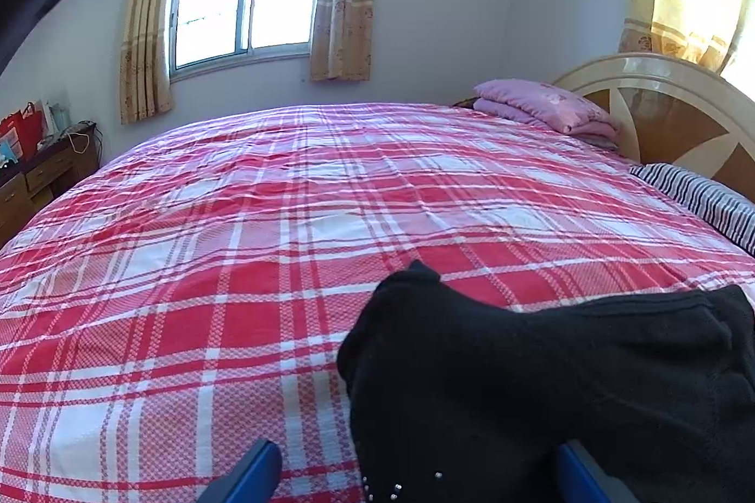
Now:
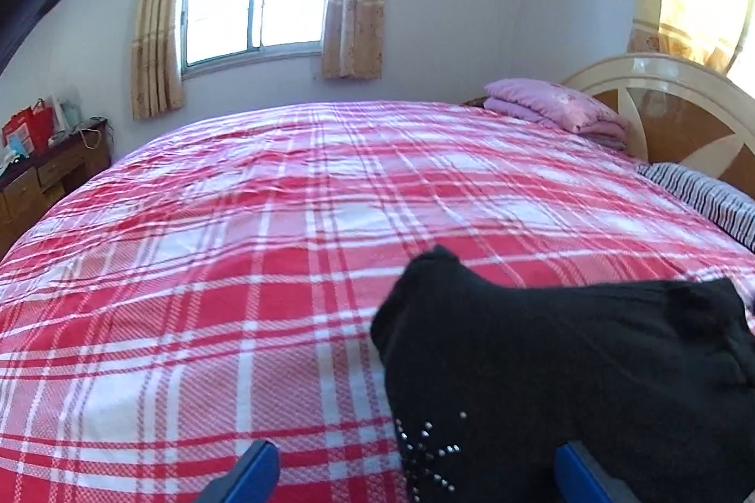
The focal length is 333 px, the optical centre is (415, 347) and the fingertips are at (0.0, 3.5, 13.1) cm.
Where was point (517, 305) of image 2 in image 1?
[505, 329]
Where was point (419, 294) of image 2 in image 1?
[390, 323]
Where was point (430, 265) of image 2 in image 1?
[404, 288]
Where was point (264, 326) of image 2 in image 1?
[227, 354]
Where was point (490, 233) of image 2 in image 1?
[478, 241]
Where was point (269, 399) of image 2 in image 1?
[231, 440]
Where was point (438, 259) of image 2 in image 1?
[413, 282]
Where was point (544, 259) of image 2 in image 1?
[538, 269]
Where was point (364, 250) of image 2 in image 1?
[340, 263]
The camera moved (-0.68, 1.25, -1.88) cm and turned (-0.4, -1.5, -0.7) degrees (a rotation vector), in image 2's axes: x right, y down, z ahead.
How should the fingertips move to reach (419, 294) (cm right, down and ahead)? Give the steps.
Match in image 1: (390, 323)
Lens distortion: small
Without the rotation = (390, 323) rotated by (0.4, 1.5, 0.7) degrees = (399, 320)
Disparity in y = 320 − 294 = 26 px
Pixels from centre = 320 − 347 = -27 px
Depth = (focal length × move down − pixels from centre × move ahead) / disparity = (333 × 1.25 − (-27) × (-1.88)) / 26 = (416.25 − 50.76) / 26 = 365.49 / 26 = 14.1 cm
Right of the camera = (x − centre x) × depth / focal length = (419 − 415) × 14.1 / 333 = 0.2 cm
Down from the camera = (y − centre y) × depth / focal length = (294 − 347) × 14.1 / 333 = -2.2 cm
Offset = (right, down, depth) − fingertips = (0.2, -2.2, 14.1) − (0.0, 3.5, 13.1) = (0.2, -5.7, 1.0) cm
Would closing now pinch that exact spot? no
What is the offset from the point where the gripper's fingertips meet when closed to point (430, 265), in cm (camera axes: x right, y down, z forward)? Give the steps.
Match in image 1: (404, 288)
Lens distortion: small
Without the rotation = (404, 288) rotated by (0.4, 1.5, 0.7) degrees = (413, 286)
Disparity in y = 286 − 265 = 21 px
Pixels from centre = 286 − 347 = -61 px
Depth = (focal length × move down − pixels from centre × move ahead) / disparity = (333 × 1.25 − (-61) × (-1.88)) / 21 = (416.25 − 114.68) / 21 = 301.57 / 21 = 14.4 cm
Right of the camera = (x − centre x) × depth / focal length = (430 − 415) × 14.4 / 333 = 0.6 cm
Down from the camera = (y − centre y) × depth / focal length = (265 − 347) × 14.4 / 333 = -3.5 cm
Offset = (right, down, depth) − fingertips = (0.6, -3.5, 14.4) − (0.0, 3.5, 13.1) = (0.6, -7.0, 1.3) cm
Would closing now pinch that exact spot? no
